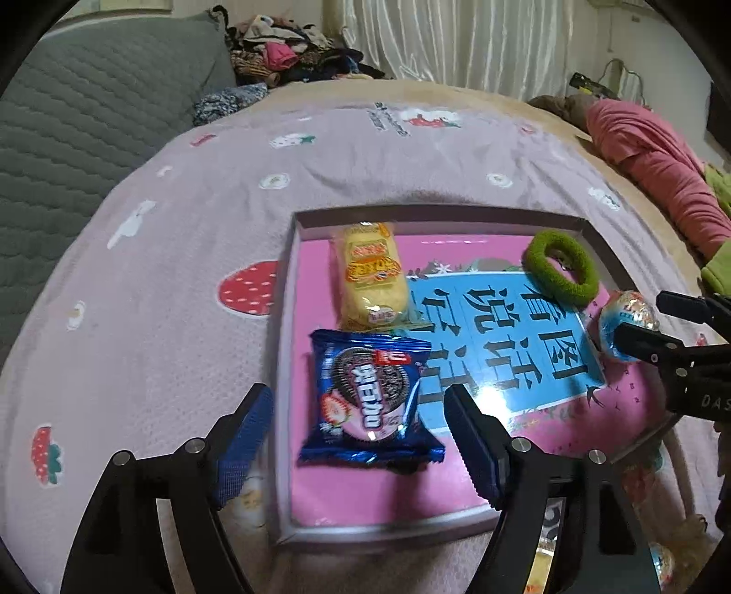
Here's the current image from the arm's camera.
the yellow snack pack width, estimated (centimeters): 4
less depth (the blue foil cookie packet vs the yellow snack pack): blue foil cookie packet
